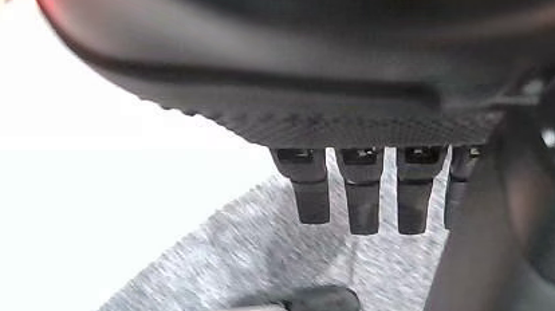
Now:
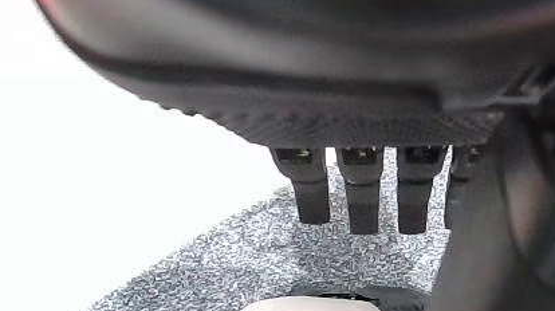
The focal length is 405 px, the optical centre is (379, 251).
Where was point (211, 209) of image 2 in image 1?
[146, 247]
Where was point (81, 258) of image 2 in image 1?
[39, 306]
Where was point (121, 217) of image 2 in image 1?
[68, 266]
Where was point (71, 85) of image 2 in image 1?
[3, 155]
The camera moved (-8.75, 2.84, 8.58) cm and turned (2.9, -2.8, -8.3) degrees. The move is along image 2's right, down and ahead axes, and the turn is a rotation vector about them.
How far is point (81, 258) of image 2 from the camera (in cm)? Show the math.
Same point in image 1: (39, 306)
Lens distortion: small
With the camera's turn undone = (39, 306) rotated by (-2.9, 2.8, 8.3) degrees = (64, 278)
Shift in y = 278 − 258 = 20 px
Pixels from centre = 278 − 251 = 27 px
Depth = (focal length × move down − pixels from centre × move ahead) / shift = (405 × 2.84 − 27 × 8.58) / 20 = (1150.2 − 231.66) / 20 = 918.54 / 20 = 45.9 cm
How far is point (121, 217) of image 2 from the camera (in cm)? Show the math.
Same point in image 1: (68, 266)
Lens distortion: small
With the camera's turn undone = (68, 266) rotated by (-2.9, 2.8, 8.3) degrees = (98, 243)
Shift in y = 243 − 217 = 26 px
Pixels from centre = 243 − 251 = -8 px
Depth = (focal length × move down − pixels from centre × move ahead) / shift = (405 × 2.84 − (-8) × 8.58) / 26 = (1150.2 − (-68.64)) / 26 = 1218.84 / 26 = 46.9 cm
